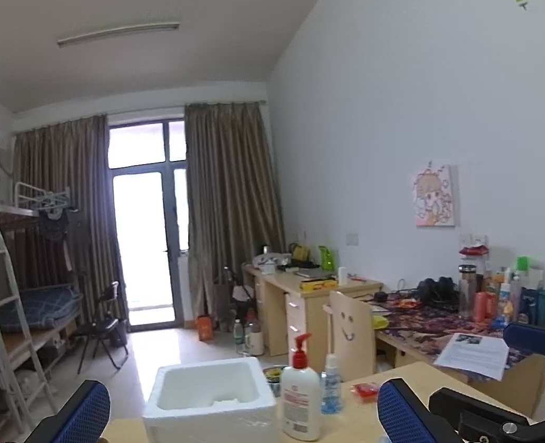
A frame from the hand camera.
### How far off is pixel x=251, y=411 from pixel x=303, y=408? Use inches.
Around 6.8 in.

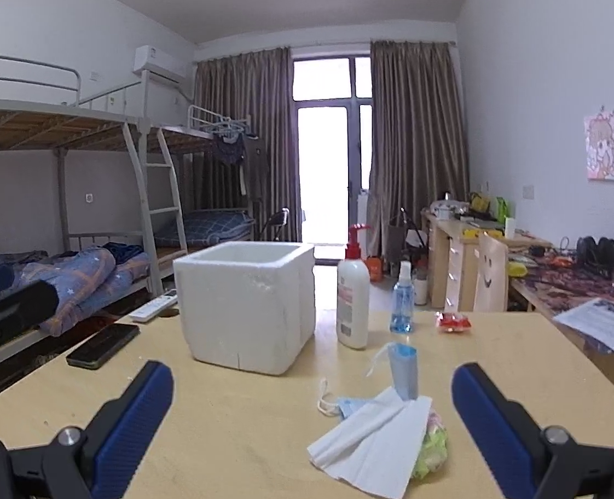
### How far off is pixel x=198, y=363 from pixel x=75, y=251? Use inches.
Around 101.1 in.

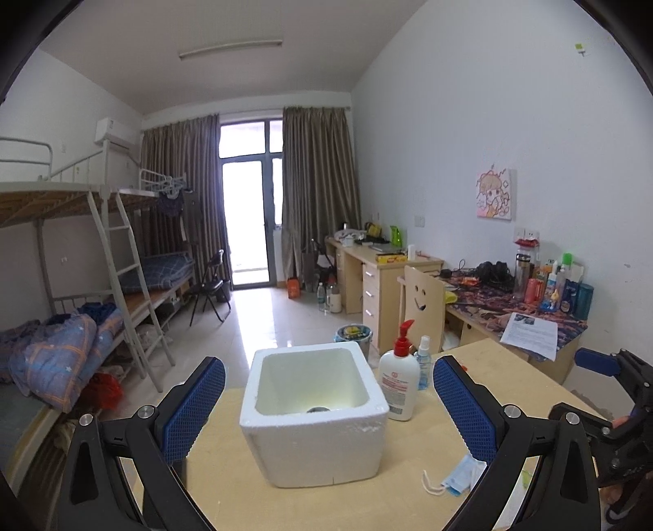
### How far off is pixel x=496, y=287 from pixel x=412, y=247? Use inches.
Around 33.6 in.

